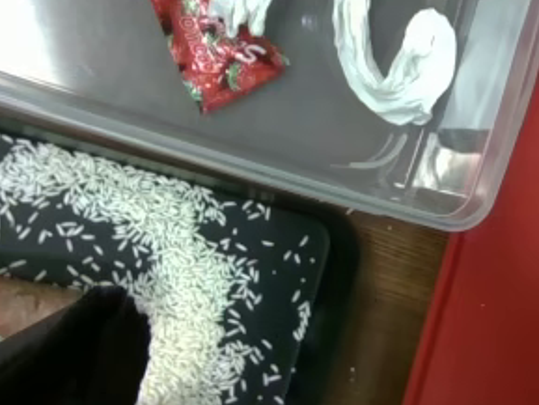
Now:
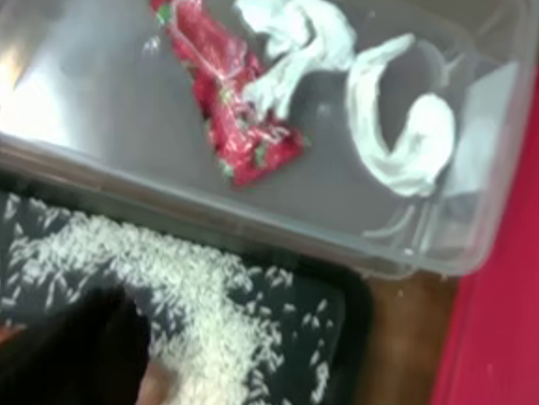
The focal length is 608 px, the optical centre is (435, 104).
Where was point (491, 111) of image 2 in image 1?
[501, 32]
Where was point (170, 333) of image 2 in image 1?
[136, 271]
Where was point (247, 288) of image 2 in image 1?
[220, 223]
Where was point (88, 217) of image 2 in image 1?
[34, 145]
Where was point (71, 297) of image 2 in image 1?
[20, 235]
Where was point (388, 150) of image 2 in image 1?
[380, 74]
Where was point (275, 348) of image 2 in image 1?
[252, 286]
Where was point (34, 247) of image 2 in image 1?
out of view
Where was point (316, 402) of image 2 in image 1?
[297, 341]
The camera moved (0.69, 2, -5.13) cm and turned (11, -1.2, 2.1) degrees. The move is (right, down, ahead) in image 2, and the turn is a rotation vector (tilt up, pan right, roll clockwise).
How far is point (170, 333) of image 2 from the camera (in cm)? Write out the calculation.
Match in image 1: (136, 271)
Lens distortion: small
With the camera's turn undone = (136, 271) rotated by (-11, 1.2, -2.1) degrees = (138, 414)
Parallax in y = 414 − 333 = 81 px
Pixels from centre = 414 − 104 = 310 px
Depth = (focal length × move down − pixels from centre × move ahead) / parallax = (608 × 2 − 310 × (-5.13)) / 81 = (1216 − (-1590.3)) / 81 = 2806.3 / 81 = 34.6 cm
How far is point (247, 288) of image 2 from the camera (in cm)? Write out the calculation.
Match in image 1: (220, 223)
Lens distortion: small
With the camera's turn undone = (220, 223) rotated by (-11, 1.2, -2.1) degrees = (229, 357)
Parallax in y = 357 − 288 = 69 px
Pixels from centre = 357 − 104 = 253 px
Depth = (focal length × move down − pixels from centre × move ahead) / parallax = (608 × 2 − 253 × (-5.13)) / 69 = (1216 − (-1297.89)) / 69 = 2513.89 / 69 = 36.4 cm
